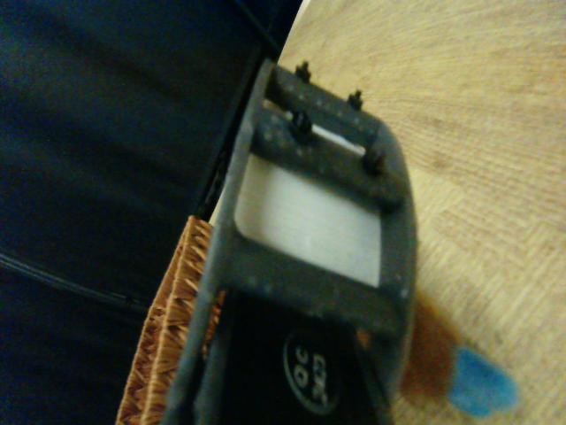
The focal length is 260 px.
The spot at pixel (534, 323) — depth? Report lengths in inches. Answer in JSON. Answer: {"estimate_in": 2.9}
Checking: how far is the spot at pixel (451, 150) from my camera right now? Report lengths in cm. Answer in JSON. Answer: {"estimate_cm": 12.4}
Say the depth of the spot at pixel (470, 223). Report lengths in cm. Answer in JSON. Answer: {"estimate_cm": 10.3}
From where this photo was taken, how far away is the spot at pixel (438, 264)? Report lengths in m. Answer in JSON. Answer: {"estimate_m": 0.108}
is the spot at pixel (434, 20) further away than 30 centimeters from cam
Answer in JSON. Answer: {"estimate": false}
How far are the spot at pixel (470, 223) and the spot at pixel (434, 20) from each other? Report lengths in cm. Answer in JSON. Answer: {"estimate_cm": 14.7}
